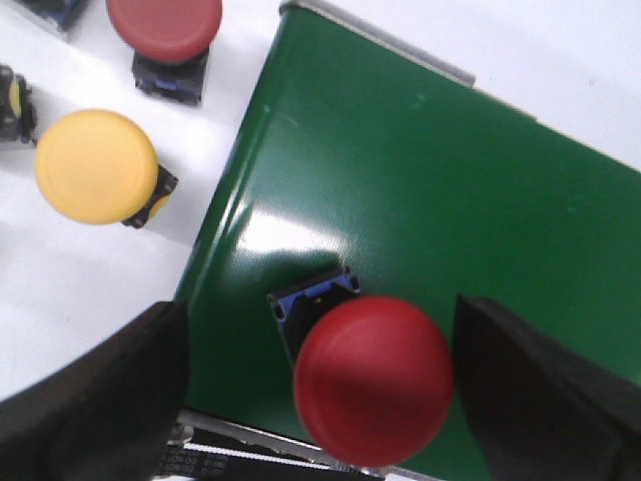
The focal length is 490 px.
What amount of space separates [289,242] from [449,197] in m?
0.07

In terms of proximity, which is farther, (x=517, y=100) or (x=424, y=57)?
(x=517, y=100)

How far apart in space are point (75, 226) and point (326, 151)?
5.07 inches

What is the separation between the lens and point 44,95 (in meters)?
0.23

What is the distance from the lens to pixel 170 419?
0.346ft

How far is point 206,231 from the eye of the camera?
0.595 ft

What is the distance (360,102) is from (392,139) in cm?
1.9

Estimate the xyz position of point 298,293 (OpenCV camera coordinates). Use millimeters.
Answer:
(-7, 25, 161)

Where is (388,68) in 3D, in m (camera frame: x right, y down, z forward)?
(0.026, -0.058, 0.191)

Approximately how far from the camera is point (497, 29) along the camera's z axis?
278 mm

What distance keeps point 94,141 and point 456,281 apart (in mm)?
144

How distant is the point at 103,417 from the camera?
0.08m

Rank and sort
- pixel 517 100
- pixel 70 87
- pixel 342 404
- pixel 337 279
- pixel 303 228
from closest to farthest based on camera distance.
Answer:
pixel 342 404
pixel 337 279
pixel 303 228
pixel 70 87
pixel 517 100

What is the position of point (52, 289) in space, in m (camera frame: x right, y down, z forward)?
(-0.125, 0.033, 0.230)

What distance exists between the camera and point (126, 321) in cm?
23.8

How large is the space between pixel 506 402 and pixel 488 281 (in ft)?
0.37

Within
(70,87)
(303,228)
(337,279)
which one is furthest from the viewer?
(70,87)

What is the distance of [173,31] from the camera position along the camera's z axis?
0.555 ft

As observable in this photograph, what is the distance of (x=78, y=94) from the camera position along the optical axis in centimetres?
23.1

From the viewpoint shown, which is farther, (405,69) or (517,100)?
(517,100)

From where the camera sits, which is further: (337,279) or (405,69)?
(405,69)

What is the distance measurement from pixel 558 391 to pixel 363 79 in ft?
0.46

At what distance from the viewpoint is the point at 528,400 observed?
0.09 meters
